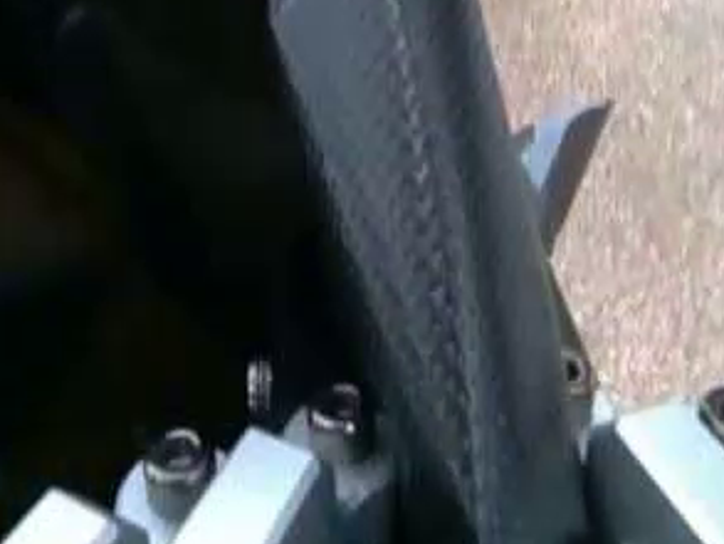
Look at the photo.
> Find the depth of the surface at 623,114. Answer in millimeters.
About 363 millimeters.
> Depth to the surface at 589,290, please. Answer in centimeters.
About 35.3 centimeters.
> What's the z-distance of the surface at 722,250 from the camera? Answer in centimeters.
About 33.5 centimeters.
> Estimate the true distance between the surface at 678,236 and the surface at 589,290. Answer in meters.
About 0.039 meters.
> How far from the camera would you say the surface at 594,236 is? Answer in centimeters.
About 35.7 centimeters.
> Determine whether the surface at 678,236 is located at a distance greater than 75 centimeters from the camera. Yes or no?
No.
